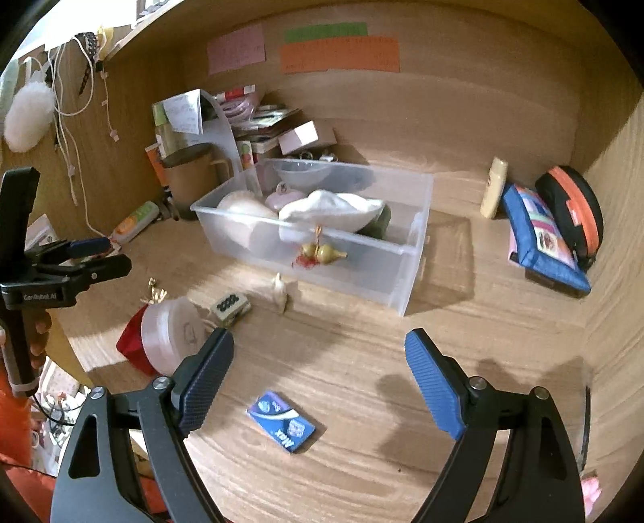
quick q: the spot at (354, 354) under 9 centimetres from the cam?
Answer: No.
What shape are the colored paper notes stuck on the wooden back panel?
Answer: They are rectangular strips.
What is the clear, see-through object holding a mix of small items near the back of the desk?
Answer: A plastic storage bin
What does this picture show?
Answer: A cluttered wooden desk nook holds a clear plastic bin, small pouches, a mug and assorted small items, with black gripper jaws reaching in from the bottom.
